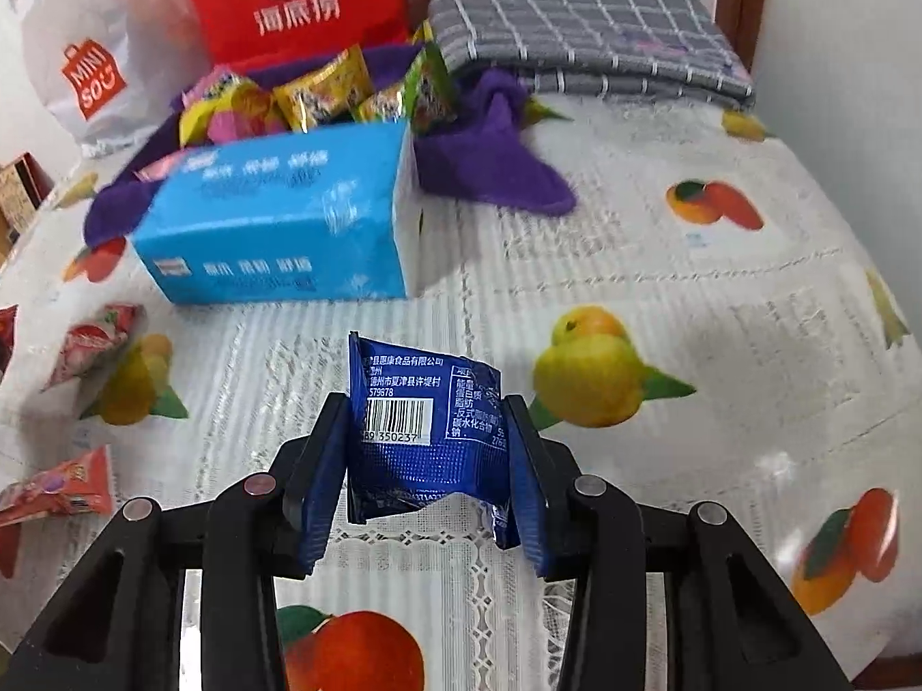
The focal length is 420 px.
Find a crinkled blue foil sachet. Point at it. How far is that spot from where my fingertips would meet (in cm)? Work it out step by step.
Where the fingertips would meet: pixel (428, 413), depth ≈ 12.9 cm
Crinkled blue foil sachet: pixel (428, 438), depth ≈ 9.5 cm
Ahead = object depth - fingertip depth = 9.5 - 12.9 = -3.4 cm
Right of the fingertips ≈ 0.0 cm
Down from the fingertips ≈ -0.3 cm
Total distance = √(ahead² + right² + down²) = √((-3.4)² + 0.0² + (-0.3)²) = 3.4 cm
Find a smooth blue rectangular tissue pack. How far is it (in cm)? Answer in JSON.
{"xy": [281, 230], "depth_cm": 18.4}
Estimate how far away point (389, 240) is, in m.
0.18
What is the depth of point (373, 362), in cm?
11.0
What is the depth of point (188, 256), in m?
0.20
